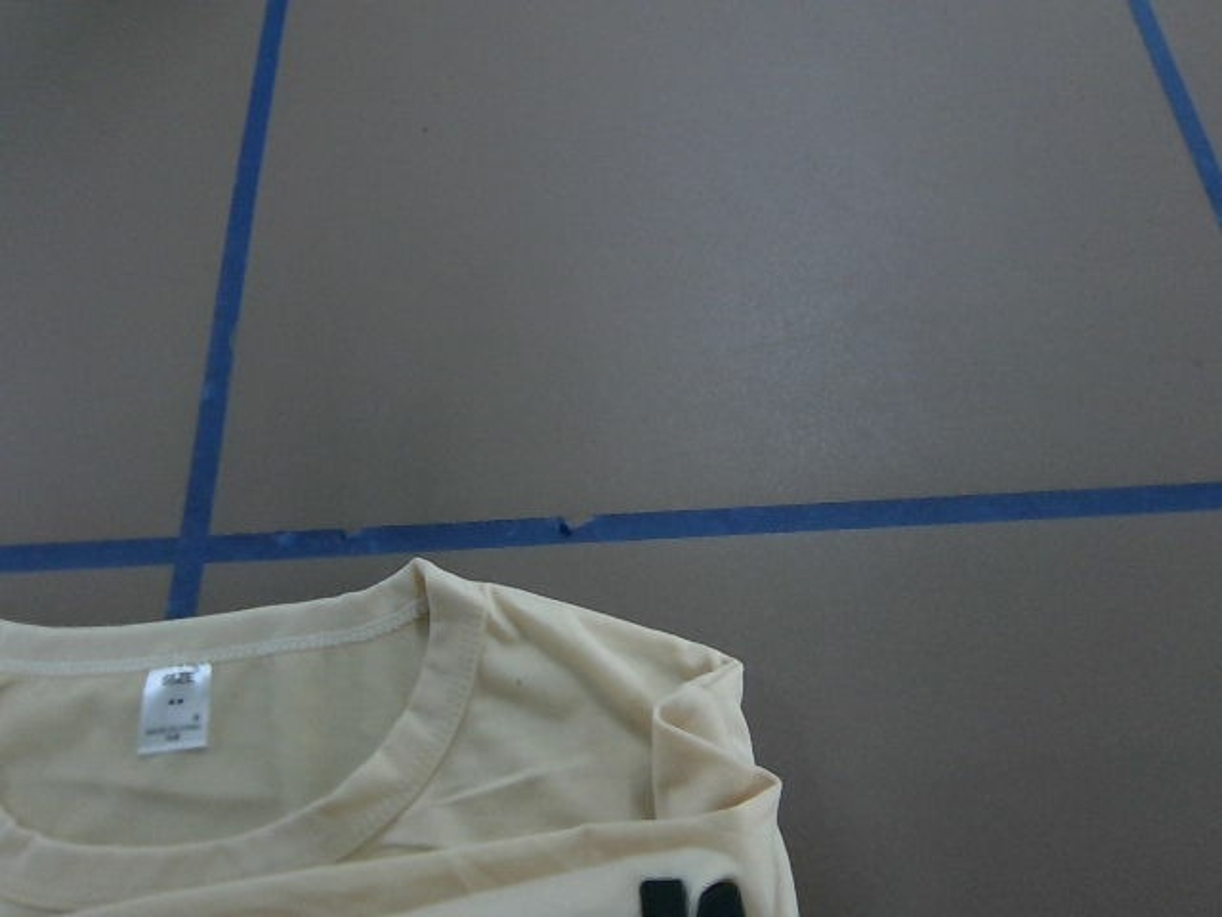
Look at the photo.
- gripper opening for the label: 0.020 m
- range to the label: 0.276 m
